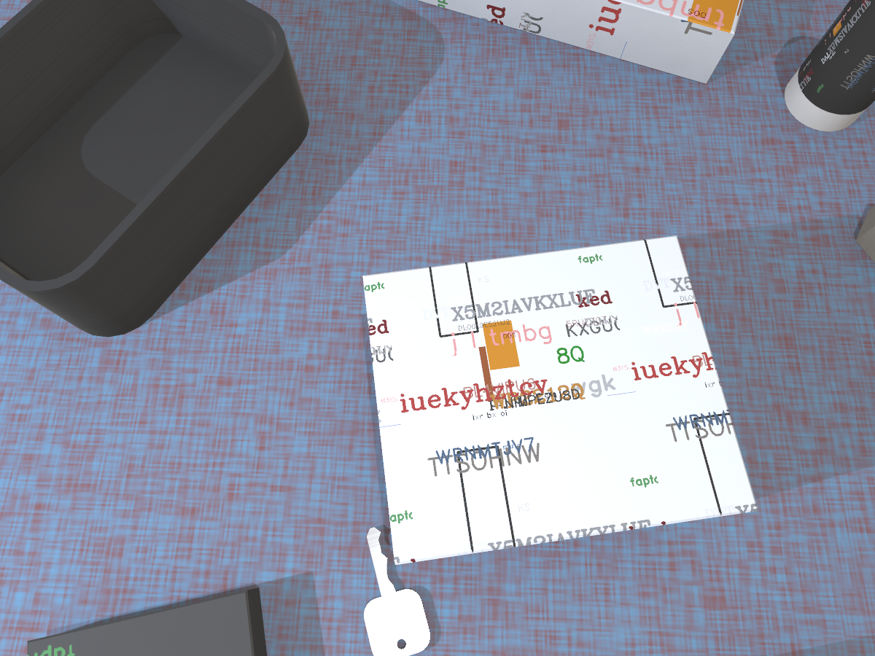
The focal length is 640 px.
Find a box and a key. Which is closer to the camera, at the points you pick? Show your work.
Box: at (547, 400), depth: about 23.5 cm
Key: at (393, 611), depth: about 28.0 cm
Comparison: 23.5 < 28.0
Answer: box
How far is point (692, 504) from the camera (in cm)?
22.3
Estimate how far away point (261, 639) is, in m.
0.274
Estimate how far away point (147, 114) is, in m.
0.368
